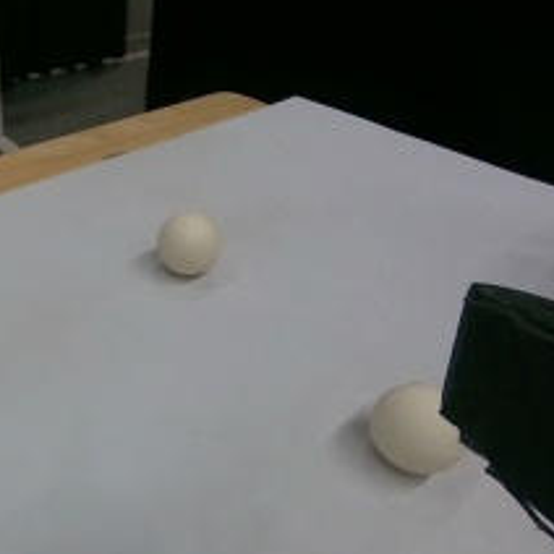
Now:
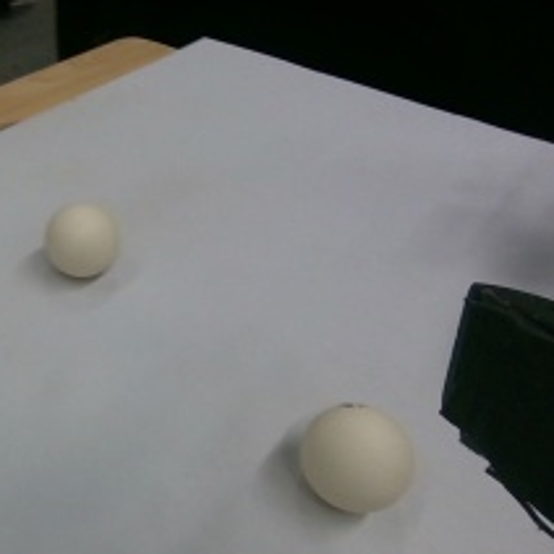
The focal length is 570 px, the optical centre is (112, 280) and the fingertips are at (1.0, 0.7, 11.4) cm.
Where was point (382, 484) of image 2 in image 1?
[443, 449]
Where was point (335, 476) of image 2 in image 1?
[401, 442]
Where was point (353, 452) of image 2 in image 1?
[417, 421]
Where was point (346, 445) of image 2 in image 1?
[411, 415]
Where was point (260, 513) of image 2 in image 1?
[333, 468]
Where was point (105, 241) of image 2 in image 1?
[210, 245]
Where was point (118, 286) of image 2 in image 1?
[218, 284]
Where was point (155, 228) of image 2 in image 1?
[249, 244]
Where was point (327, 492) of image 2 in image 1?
[394, 456]
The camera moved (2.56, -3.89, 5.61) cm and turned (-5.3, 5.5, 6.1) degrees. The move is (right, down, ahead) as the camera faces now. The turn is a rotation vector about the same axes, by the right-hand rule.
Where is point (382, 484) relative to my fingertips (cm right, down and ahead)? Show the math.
Match in image 1: (443, 449)
Lens distortion: small
With the camera's turn undone = (443, 449) rotated by (5.3, -5.5, -6.1) degrees = (380, 356)
Disparity in y = 356 - 484 = -128 px
Pixels from centre = 356 - 280 = 76 px
Depth = (focal length * move down - pixels from centre * move ahead) / disparity = (570 * (-3.89) - 76 * 5.61) / (-128) = (-2217.3 - 426.36) / (-128) = -2643.66 / (-128) = 20.7 cm
Right of the camera = (x - centre x) * depth / focal length = (382 - 112) * 20.7 / 570 = 9.8 cm
Down from the camera = (y - centre y) * depth / focal length = (484 - 280) * 20.7 / 570 = 7.4 cm
Offset = (right, down, depth) - fingertips = (9.8, 7.4, 20.7) - (1.0, 0.7, 11.4) = (8.8, 6.7, 9.3) cm
Would closing now pinch that exact spot? no
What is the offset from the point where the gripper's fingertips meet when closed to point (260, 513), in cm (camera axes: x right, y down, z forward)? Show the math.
Match in image 1: (333, 468)
Lens distortion: small
With the camera's turn undone = (333, 468) rotated by (5.3, -5.5, -6.1) degrees = (283, 386)
Disparity in y = 386 - 513 = -127 px
Pixels from centre = 386 - 280 = 106 px
Depth = (focal length * move down - pixels from centre * move ahead) / disparity = (570 * (-3.89) - 106 * 5.61) / (-127) = (-2217.3 - 594.66) / (-127) = -2811.96 / (-127) = 22.1 cm
Right of the camera = (x - centre x) * depth / focal length = (260 - 112) * 22.1 / 570 = 5.7 cm
Down from the camera = (y - centre y) * depth / focal length = (513 - 280) * 22.1 / 570 = 9.0 cm
Offset = (right, down, depth) - fingertips = (5.7, 9.0, 22.1) - (1.0, 0.7, 11.4) = (4.7, 8.3, 10.7) cm
Would closing now pinch that exact spot? no
